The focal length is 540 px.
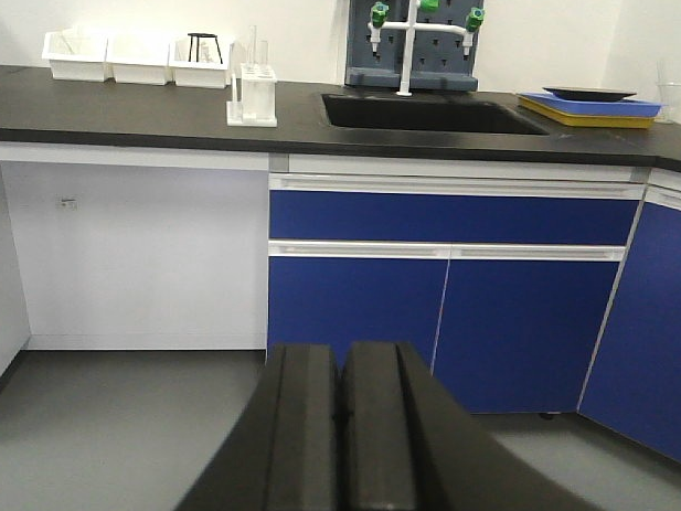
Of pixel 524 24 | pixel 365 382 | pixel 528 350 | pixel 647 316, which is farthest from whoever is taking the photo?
pixel 524 24

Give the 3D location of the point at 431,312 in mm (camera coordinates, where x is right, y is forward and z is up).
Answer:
(204, 1239, -129)

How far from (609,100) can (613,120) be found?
0.076 metres

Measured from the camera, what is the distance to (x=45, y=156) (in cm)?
100.9

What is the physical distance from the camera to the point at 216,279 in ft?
5.051

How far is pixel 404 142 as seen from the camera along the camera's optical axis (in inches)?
42.68

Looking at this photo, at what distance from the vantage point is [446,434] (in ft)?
0.273

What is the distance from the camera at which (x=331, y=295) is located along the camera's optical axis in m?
1.193

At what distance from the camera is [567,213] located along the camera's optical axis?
117.6 centimetres

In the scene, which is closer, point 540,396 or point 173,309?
point 540,396

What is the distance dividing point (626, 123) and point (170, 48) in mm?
1179

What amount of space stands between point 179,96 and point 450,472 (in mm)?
1401

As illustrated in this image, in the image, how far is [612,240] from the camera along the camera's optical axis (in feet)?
3.986

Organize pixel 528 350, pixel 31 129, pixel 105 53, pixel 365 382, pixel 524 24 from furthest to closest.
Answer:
pixel 524 24 > pixel 105 53 > pixel 528 350 > pixel 31 129 > pixel 365 382

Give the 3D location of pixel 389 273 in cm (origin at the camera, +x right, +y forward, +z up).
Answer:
(10.5, 118.6, -3.8)

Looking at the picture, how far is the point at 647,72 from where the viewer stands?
1632 mm

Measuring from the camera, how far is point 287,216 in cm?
111.1

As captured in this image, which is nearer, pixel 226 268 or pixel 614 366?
pixel 614 366

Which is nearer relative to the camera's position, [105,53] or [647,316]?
[647,316]

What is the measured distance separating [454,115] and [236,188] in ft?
2.164

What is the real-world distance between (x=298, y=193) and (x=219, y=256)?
501 millimetres

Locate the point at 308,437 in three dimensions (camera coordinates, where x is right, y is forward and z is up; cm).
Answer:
(-0.5, 8.4, -2.7)

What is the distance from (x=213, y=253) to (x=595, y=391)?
3.388 feet
